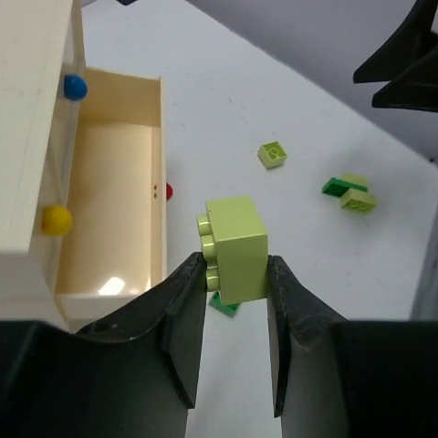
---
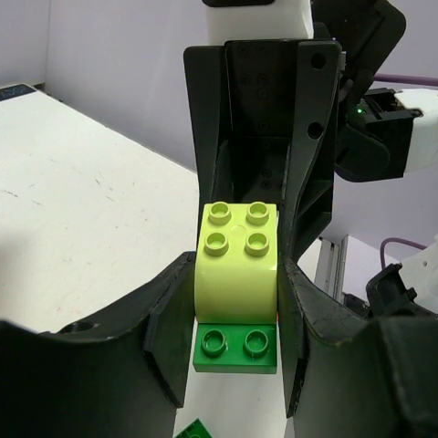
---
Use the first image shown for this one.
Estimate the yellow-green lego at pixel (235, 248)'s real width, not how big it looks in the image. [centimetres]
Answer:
2.4
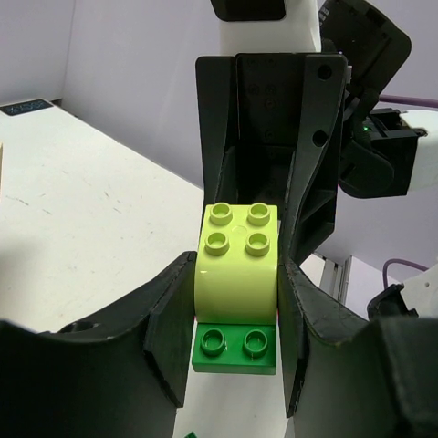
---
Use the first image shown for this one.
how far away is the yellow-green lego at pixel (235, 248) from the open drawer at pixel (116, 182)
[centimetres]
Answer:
27.3
